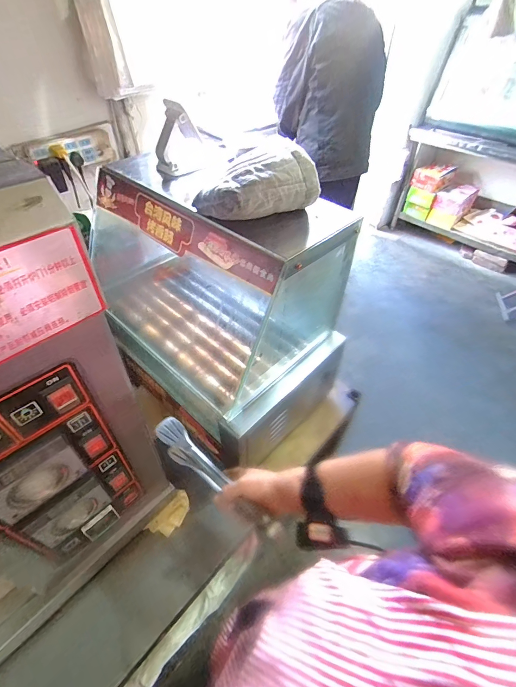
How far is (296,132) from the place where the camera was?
145.1 centimetres

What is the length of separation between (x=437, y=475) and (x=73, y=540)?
0.514m

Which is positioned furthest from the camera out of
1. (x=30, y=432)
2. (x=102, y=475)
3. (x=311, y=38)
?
(x=311, y=38)

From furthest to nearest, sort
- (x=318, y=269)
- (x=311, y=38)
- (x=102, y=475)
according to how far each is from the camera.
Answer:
(x=311, y=38)
(x=318, y=269)
(x=102, y=475)

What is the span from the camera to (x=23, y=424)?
323 millimetres

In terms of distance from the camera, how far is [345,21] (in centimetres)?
118.9

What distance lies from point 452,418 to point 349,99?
160.6 centimetres

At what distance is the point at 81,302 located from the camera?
287 millimetres

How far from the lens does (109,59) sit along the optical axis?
0.820 metres

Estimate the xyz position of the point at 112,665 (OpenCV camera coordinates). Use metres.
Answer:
(-0.238, 0.526, 0.543)

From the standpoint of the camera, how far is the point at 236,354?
72.0cm

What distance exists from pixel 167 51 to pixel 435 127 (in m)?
1.794

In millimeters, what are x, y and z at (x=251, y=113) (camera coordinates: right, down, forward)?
(-34, -1156, 1665)

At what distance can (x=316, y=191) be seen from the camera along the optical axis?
1.694 ft

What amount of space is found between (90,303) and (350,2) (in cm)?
154.9

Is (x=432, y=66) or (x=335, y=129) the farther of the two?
(x=432, y=66)

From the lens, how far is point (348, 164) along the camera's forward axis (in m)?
1.492

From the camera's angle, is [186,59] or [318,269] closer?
[318,269]

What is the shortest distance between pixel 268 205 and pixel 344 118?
1.178 m

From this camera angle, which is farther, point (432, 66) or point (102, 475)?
point (432, 66)

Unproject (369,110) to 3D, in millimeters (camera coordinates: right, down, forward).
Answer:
(462, -967, 1380)

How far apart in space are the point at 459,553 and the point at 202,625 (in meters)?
1.040

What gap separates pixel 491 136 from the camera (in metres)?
2.170
